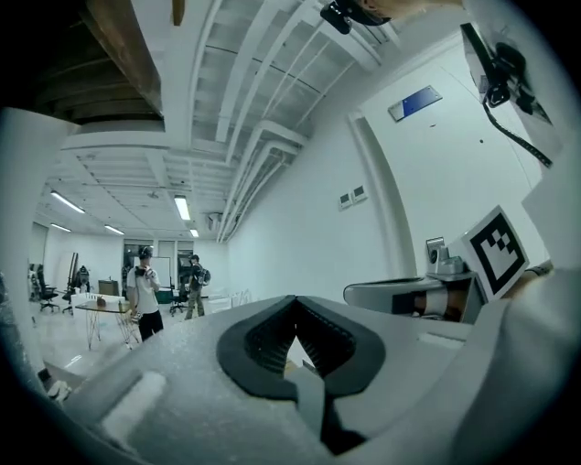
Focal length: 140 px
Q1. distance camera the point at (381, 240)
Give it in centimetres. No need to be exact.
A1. About 64 cm

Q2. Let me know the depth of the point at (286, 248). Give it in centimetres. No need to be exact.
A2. About 139 cm

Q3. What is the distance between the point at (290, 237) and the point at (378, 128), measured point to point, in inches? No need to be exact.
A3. About 43 in

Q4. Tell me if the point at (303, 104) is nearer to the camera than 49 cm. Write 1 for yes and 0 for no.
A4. 0

